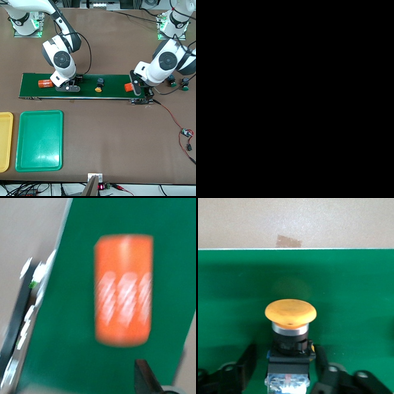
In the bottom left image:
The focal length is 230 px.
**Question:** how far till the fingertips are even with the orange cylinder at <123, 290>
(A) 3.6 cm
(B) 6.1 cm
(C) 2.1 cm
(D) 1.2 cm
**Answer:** (A) 3.6 cm

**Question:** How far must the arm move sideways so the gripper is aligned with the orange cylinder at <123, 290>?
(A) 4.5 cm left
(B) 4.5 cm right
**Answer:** (B) 4.5 cm right

